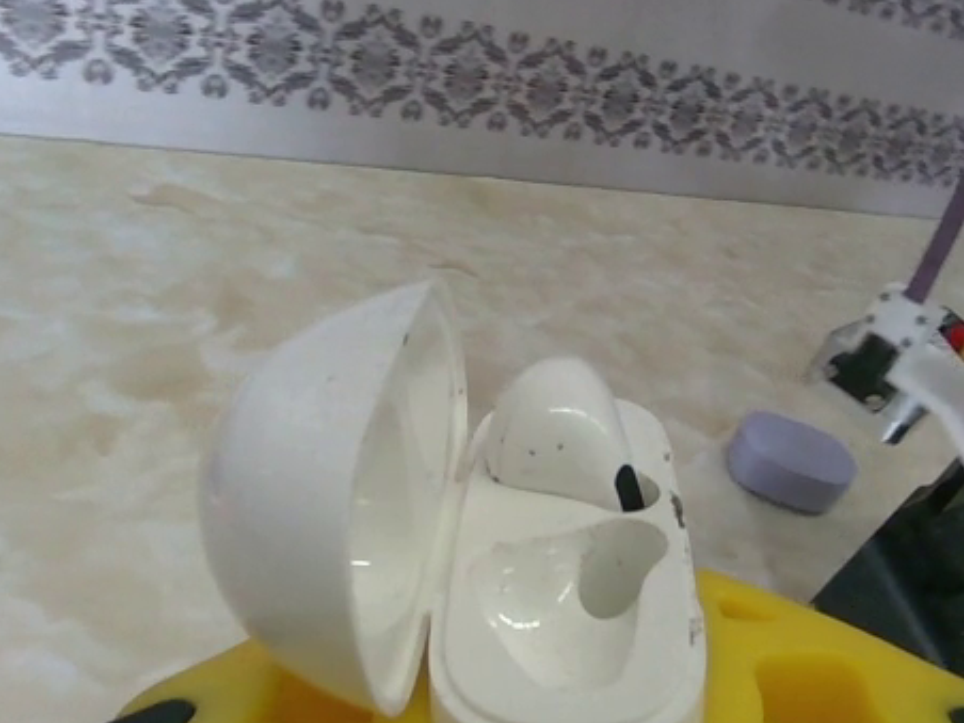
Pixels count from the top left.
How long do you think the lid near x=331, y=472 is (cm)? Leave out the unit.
3.1
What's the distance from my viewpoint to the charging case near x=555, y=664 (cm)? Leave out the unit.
6.1
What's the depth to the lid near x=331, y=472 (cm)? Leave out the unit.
5.6
